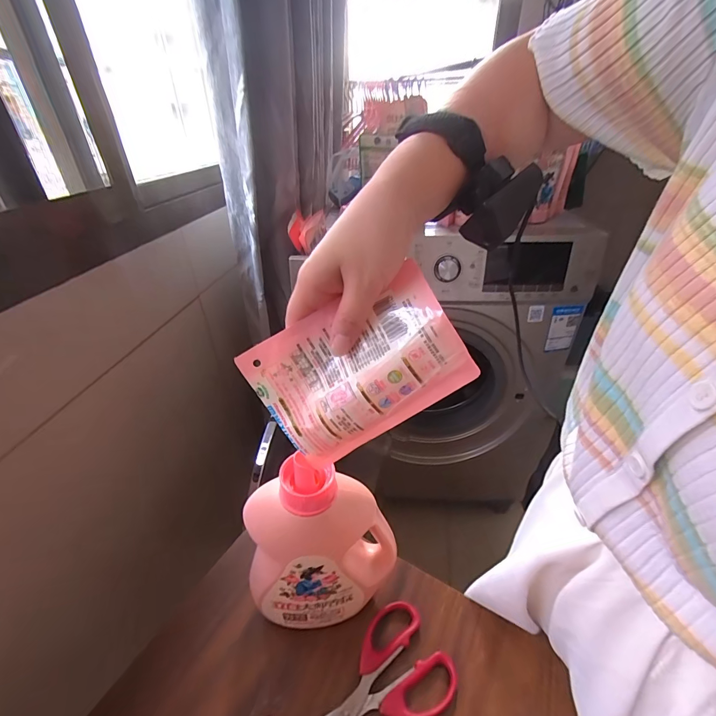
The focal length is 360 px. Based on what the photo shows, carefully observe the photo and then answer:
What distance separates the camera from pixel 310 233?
63.1 centimetres

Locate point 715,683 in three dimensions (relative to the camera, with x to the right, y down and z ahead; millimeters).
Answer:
(203, 184, 205)

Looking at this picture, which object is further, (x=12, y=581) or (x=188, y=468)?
(x=188, y=468)

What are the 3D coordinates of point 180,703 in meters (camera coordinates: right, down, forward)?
(-0.165, 0.321, 0.335)

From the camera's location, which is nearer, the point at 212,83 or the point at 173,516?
the point at 212,83

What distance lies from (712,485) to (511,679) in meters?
0.334

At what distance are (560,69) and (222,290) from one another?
75.4cm

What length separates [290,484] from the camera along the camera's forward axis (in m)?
0.297

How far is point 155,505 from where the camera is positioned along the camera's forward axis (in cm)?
76.4

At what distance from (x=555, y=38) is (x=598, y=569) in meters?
0.378

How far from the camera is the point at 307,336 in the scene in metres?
0.259

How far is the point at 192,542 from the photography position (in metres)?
0.795

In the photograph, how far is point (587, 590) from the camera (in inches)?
10.31

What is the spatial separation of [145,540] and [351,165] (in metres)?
1.038

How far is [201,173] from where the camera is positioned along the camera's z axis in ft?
2.420

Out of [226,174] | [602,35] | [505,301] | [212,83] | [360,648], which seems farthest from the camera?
[505,301]

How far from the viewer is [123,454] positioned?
71.5 cm

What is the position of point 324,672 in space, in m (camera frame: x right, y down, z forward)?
(-0.033, 0.309, 0.355)

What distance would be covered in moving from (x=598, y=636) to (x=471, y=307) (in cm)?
58.5

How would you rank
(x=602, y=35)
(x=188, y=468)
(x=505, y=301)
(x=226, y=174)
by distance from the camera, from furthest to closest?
(x=188, y=468)
(x=505, y=301)
(x=226, y=174)
(x=602, y=35)

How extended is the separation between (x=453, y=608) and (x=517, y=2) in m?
1.504

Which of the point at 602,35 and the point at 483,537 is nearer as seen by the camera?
the point at 602,35

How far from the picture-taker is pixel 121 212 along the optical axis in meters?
0.548
